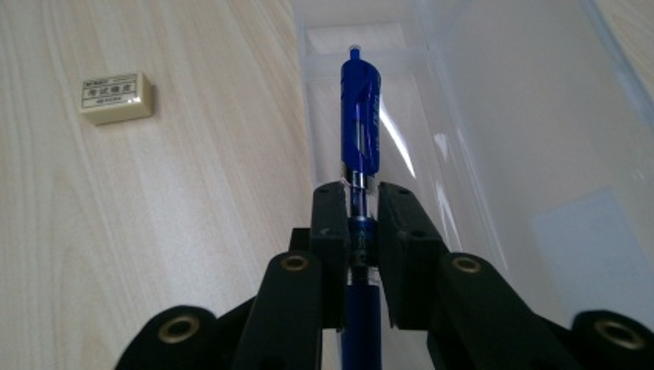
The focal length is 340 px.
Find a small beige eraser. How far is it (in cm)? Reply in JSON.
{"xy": [116, 96], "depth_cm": 17.5}
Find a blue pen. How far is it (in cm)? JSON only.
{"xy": [360, 74], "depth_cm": 10.0}
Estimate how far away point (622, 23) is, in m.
0.221
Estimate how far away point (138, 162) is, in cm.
17.5
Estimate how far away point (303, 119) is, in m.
0.188
